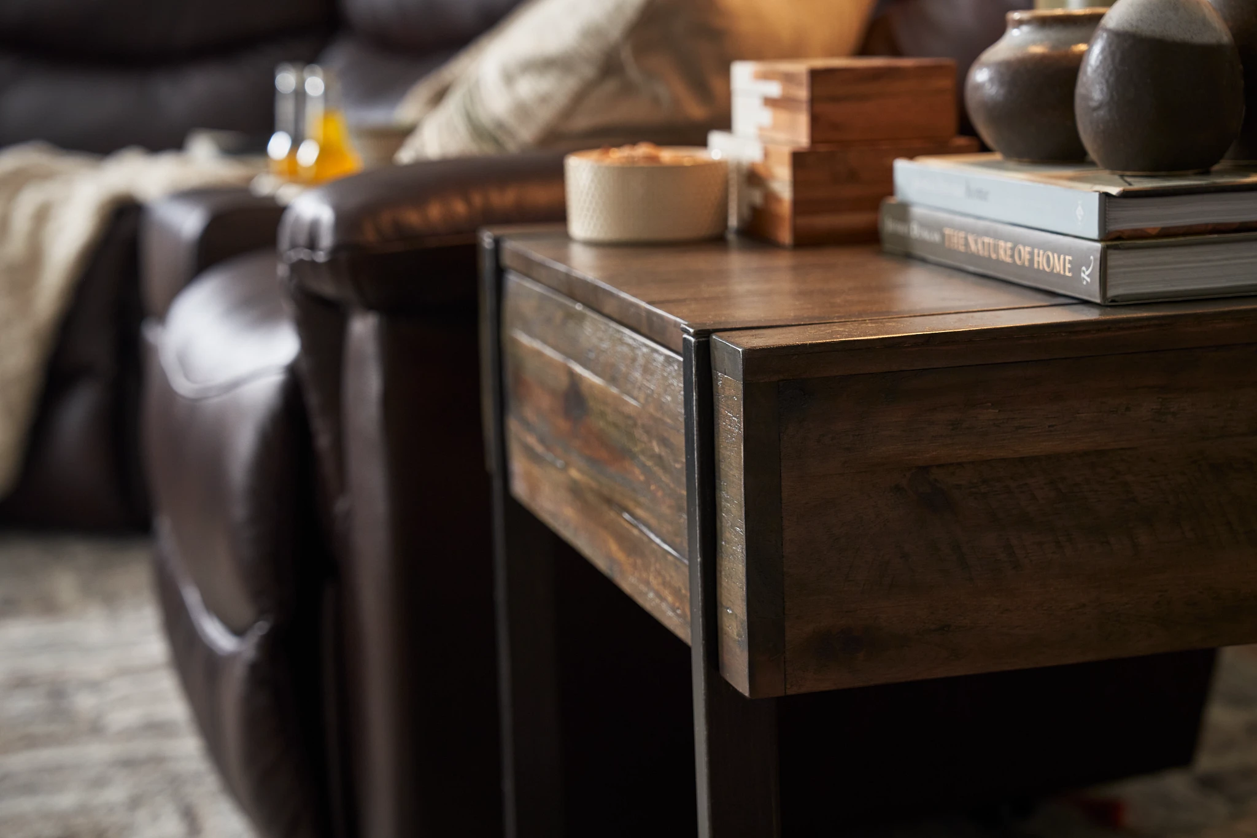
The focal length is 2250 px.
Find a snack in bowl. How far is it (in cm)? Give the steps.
Position in the image: (646, 194)
Edge pixels: (567, 195), (728, 194)
Apparent size = sqrt((728 - 567)^2 + (195 - 194)^2) = 161 px
True size ≈ 10.6 cm
Distance = focal length * true size / apparent size = 2250 * 10.6 / 161 = 148.1 cm
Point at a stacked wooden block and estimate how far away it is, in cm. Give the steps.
Position in the image: (832, 141)
Edge pixels: (731, 191), (953, 83)
Apparent size = sqrt((953 - 731)^2 + (191 - 83)^2) = 247 px
True size ≈ 16.2 cm
Distance = focal length * true size / apparent size = 2250 * 16.2 / 247 = 147.6 cm
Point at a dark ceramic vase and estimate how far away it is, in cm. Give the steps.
Position in the image: (1032, 86)
Edge pixels: (1009, 158), (1055, 10)
Apparent size = sqrt((1055 - 1009)^2 + (158 - 10)^2) = 155 px
True size ≈ 9.2 cm
Distance = focal length * true size / apparent size = 2250 * 9.2 / 155 = 133.5 cm
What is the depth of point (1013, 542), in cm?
115.4
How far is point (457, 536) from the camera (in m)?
1.63
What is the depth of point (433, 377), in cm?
160.4
